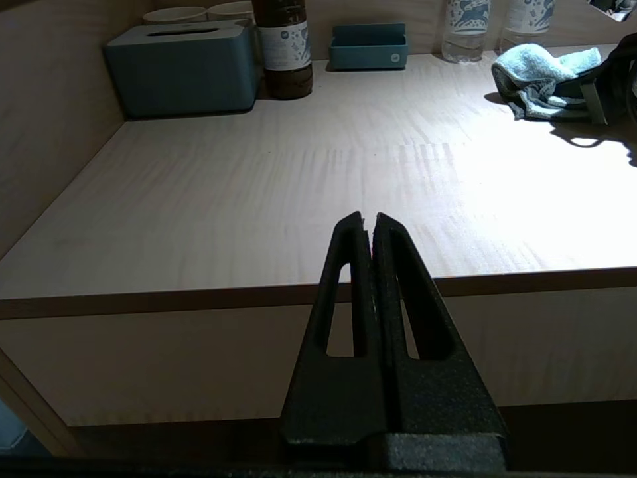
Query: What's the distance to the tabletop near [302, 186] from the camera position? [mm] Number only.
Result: 394
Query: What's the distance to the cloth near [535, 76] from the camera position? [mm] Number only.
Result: 492
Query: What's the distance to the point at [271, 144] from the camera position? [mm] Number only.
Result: 466
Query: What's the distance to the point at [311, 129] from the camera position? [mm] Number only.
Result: 491
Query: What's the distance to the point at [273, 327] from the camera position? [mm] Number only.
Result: 317
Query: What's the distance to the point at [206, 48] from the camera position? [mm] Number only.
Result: 488
